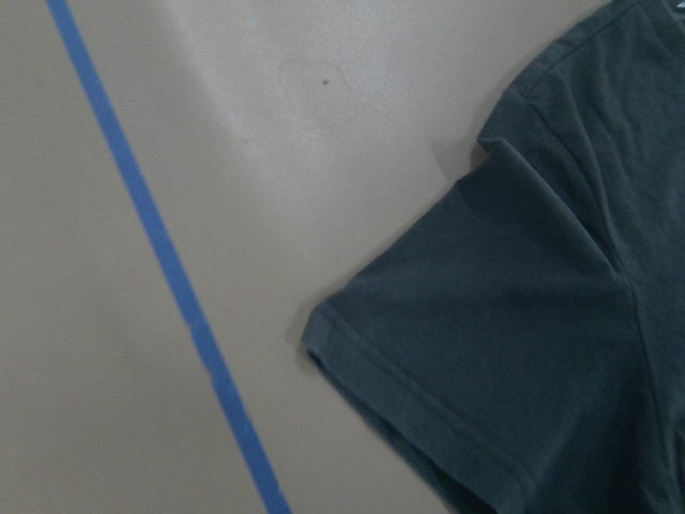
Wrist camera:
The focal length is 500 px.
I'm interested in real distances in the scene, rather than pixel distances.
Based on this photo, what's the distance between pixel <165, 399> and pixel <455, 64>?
255 mm.
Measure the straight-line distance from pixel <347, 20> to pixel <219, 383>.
224 mm.
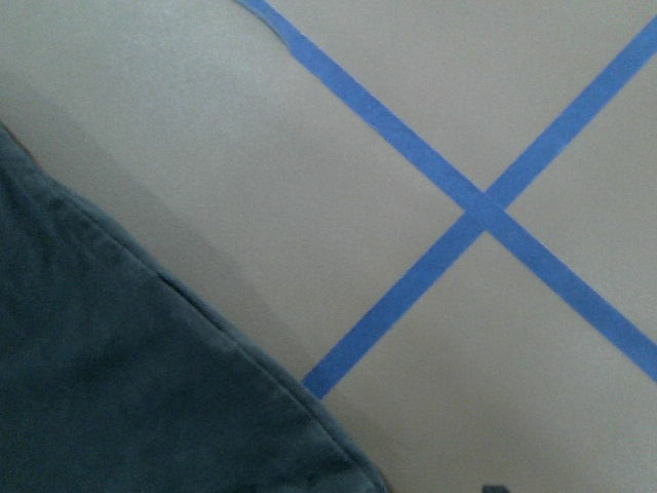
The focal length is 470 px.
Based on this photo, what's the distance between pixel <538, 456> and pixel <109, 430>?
152 mm.
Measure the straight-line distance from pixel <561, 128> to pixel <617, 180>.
28 mm.
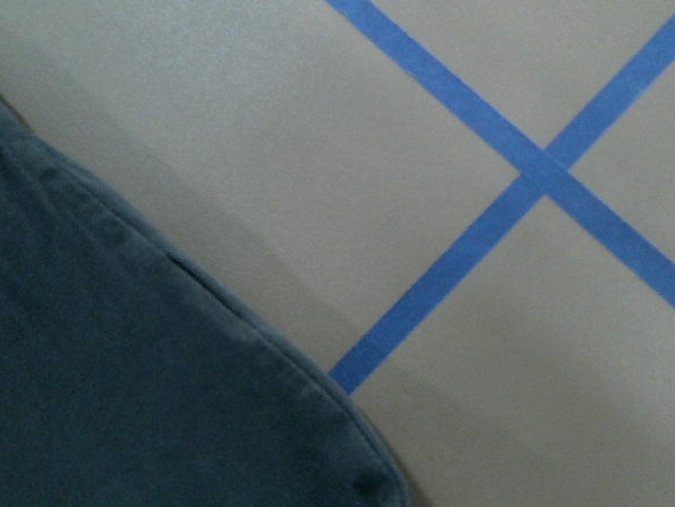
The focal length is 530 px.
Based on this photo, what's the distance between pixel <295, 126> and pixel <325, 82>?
18 mm.
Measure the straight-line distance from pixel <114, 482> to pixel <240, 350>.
61 mm.
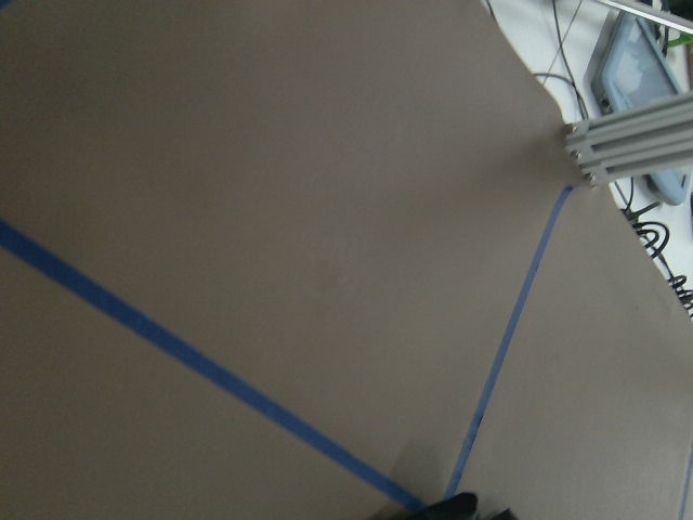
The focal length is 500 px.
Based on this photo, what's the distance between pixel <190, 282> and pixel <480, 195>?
257 mm.
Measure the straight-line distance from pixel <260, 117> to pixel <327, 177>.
57 mm.
